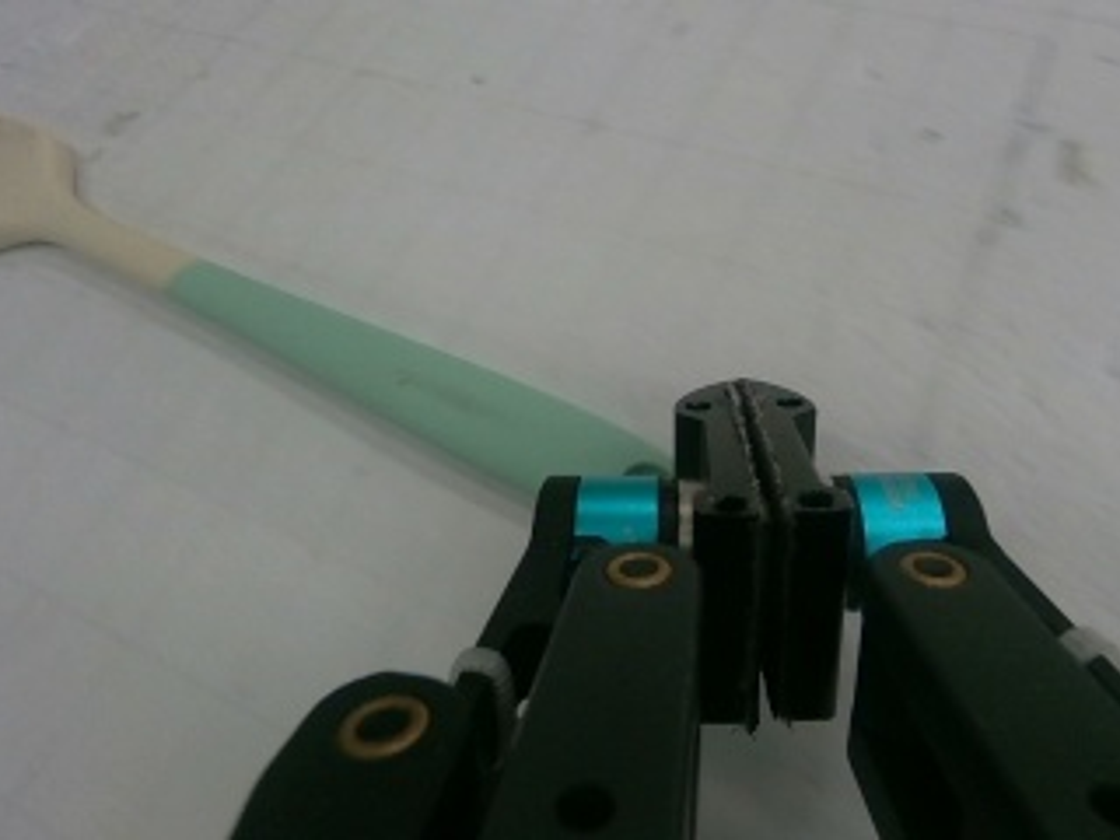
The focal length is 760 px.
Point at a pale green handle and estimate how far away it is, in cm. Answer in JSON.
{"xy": [530, 439], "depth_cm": 11.8}
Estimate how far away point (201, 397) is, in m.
0.13
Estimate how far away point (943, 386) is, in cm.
11.8
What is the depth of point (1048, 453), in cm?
11.1
